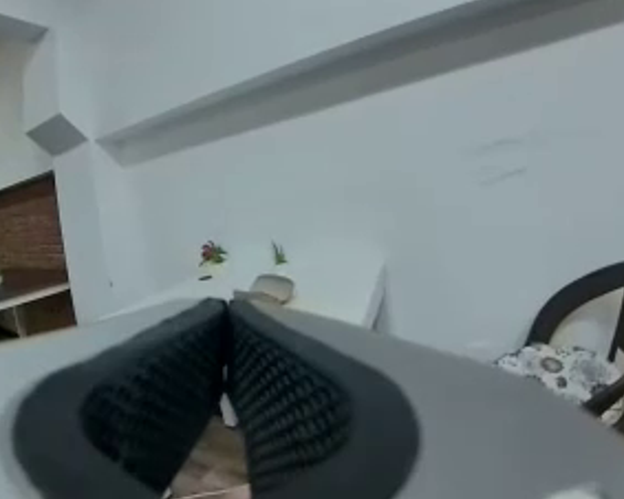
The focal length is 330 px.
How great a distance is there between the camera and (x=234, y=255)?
1.471m

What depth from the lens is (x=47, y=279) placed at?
184.3 centimetres

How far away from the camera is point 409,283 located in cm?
127.6

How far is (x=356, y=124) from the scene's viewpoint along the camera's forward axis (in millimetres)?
1173

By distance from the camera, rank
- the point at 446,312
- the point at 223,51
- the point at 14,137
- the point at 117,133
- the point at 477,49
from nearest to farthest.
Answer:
the point at 477,49, the point at 223,51, the point at 446,312, the point at 117,133, the point at 14,137

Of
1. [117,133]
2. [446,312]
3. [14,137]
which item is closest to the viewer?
[446,312]

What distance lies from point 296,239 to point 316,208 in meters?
0.151

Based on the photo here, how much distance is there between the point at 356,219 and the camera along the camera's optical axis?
1.268 metres

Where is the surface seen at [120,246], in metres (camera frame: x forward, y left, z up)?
(1.565, 0.973, -0.031)

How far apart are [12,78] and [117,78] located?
1.513 metres

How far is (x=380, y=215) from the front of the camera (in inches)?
48.71

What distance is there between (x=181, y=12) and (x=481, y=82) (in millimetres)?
1221

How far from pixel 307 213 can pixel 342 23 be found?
71.2 cm

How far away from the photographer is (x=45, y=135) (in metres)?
1.351

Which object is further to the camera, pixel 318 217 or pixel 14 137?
pixel 14 137

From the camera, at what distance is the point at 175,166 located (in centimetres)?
146.7

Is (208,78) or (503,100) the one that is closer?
(503,100)

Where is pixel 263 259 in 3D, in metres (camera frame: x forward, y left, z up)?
(1.428, 0.200, -0.045)

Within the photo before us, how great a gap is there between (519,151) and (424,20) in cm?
52.8

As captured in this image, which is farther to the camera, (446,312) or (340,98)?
(446,312)

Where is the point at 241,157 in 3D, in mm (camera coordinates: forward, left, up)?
(1346, 291, 378)

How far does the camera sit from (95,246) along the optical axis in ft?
4.948

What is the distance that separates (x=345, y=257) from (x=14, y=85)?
2675mm
